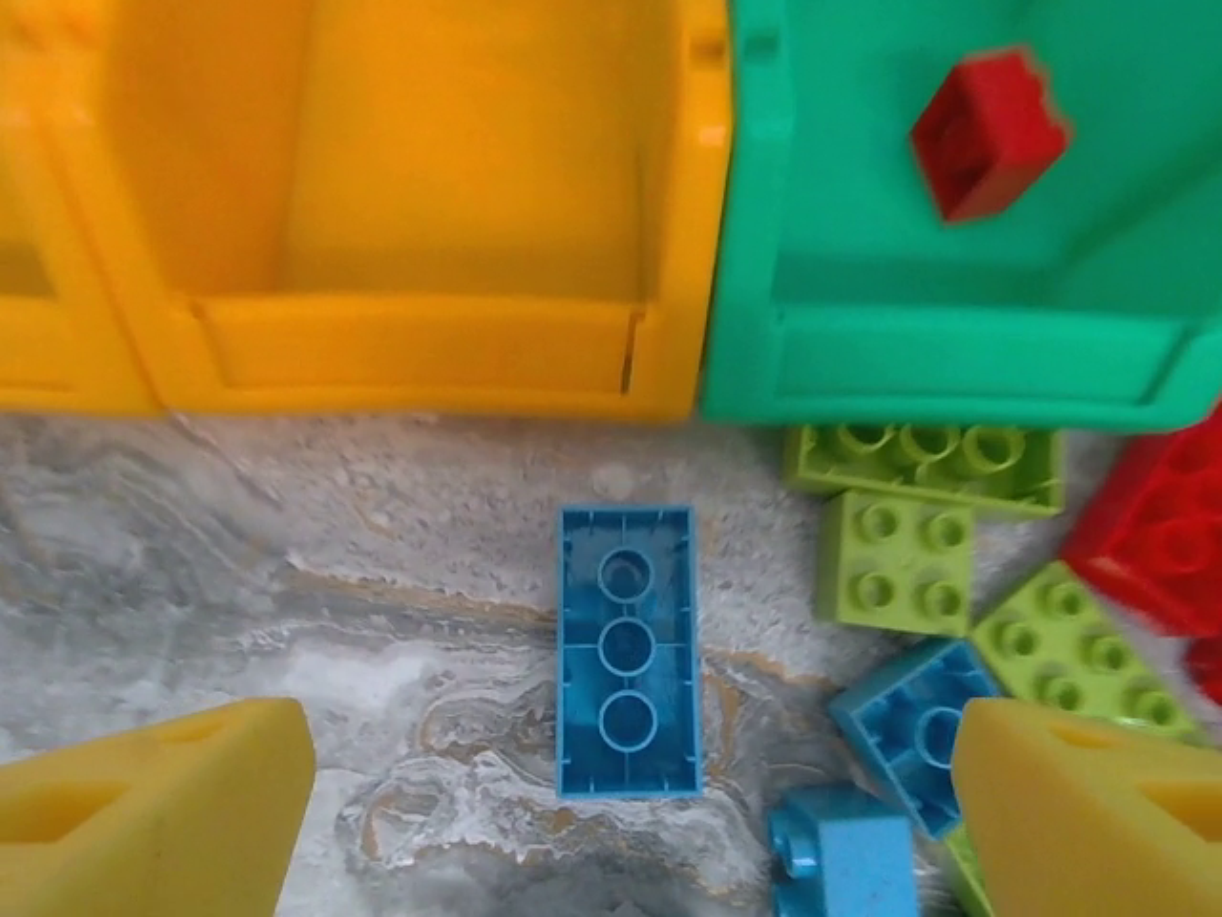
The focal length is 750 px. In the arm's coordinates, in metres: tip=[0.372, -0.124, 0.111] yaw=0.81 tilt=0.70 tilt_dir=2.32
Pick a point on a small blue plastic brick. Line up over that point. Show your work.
Small blue plastic brick: at (631, 663)
Spot straight below the gripper: (613, 701)
Error right in the picture ≈ 0.004 m
Error up in the picture ≈ 0.008 m
Picture right, in the arm's axes = (cos(yaw), sin(yaw)) = (cos(0.81), sin(0.81)) = (0.689, 0.724)
Picture up, in the arm's axes = (-sin(yaw), cos(yaw)) = (-0.724, 0.689)
Move = error right × picture right + error up × picture up = 0.004 × (0.689, 0.724) + 0.008 × (-0.724, 0.689) = (-0.003, 0.008) m
Goal = tip + move = (0.372, -0.124) + (-0.003, 0.008) = (0.369, -0.116) m
Length of the move = √((-0.003)² + 0.008²) = 0.009 m
Already lined up (within 0.02 m)? 0.009 < 0.02, so yes
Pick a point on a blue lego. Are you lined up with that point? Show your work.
Blue lego: at (842, 845)
Spot straight below the gripper: (613, 701)
Error right in the picture ≈ 0.047 m
Error up in the picture ≈ -0.027 m
Picture right, in the arm's axes = (cos(yaw), sin(yaw)) = (cos(0.81), sin(0.81)) = (0.689, 0.724)
Picture up, in the arm's axes = (-sin(yaw), cos(yaw)) = (-0.724, 0.689)
Move = error right × picture right + error up × picture up = 0.047 × (0.689, 0.724) + (-0.027) × (-0.724, 0.689) = (0.052, 0.015) m
Goal = tip + move = (0.372, -0.124) + (0.052, 0.015) = (0.424, -0.109) m
Length of the move = √(0.052² + 0.015²) = 0.054 m
Lined up (within 0.02 m)? 0.054 ≥ 0.02, so no
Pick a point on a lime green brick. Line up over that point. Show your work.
Lime green brick: at (892, 553)
Spot straight below the gripper: (613, 701)
Error right in the picture ≈ 0.066 m
Error up in the picture ≈ 0.034 m
Picture right, in the arm's axes = (cos(yaw), sin(yaw)) = (cos(0.81), sin(0.81)) = (0.689, 0.724)
Picture up, in the arm's axes = (-sin(yaw), cos(yaw)) = (-0.724, 0.689)
Move = error right × picture right + error up × picture up = 0.066 × (0.689, 0.724) + 0.034 × (-0.724, 0.689) = (0.021, 0.071) m
Goal = tip + move = (0.372, -0.124) + (0.021, 0.071) = (0.393, -0.053) m
Length of the move = √(0.021² + 0.071²) = 0.074 m
Already lined up (within 0.02 m)? 0.074 ≥ 0.02, so no
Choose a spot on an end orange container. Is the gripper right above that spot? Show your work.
End orange container: at (447, 205)
Spot straight below the gripper: (613, 701)
Error right in the picture ≈ -0.046 m
Error up in the picture ≈ 0.133 m
Picture right, in the arm's axes = (cos(yaw), sin(yaw)) = (cos(0.81), sin(0.81)) = (0.689, 0.724)
Picture up, in the arm's axes = (-sin(yaw), cos(yaw)) = (-0.724, 0.689)
Move = error right × picture right + error up × picture up = -0.046 × (0.689, 0.724) + 0.133 × (-0.724, 0.689) = (-0.128, 0.058) m
Goal = tip + move = (0.372, -0.124) + (-0.128, 0.058) = (0.244, -0.066) m
Length of the move = √((-0.128)² + 0.058²) = 0.141 m
Lined up (within 0.02 m)? 0.141 ≥ 0.02, so no
